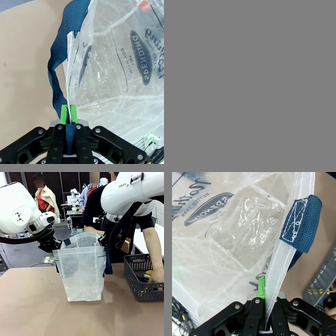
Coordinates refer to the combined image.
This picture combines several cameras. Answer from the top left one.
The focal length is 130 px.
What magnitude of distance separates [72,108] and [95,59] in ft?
0.764

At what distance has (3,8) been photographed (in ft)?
1.102

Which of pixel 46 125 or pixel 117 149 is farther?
pixel 46 125

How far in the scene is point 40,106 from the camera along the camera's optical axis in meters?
0.371

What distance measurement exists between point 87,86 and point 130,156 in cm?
27.5

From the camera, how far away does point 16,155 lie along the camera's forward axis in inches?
2.78

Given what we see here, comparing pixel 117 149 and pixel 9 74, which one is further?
pixel 9 74

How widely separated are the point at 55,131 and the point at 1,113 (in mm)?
339

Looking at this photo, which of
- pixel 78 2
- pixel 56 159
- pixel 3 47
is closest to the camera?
pixel 56 159

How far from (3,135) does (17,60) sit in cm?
25.4

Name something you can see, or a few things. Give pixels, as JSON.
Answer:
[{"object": "navy handle", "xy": [53, 64]}]

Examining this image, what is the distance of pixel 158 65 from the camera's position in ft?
0.669

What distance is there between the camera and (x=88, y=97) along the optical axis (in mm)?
346

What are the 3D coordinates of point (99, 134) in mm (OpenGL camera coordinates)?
(15, -44, -98)

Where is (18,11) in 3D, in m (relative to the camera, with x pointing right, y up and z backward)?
(-0.216, 0.252, -0.353)

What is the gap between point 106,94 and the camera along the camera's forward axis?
1.137 ft

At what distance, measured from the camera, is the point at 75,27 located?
0.117 meters

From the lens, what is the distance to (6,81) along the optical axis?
0.346 meters
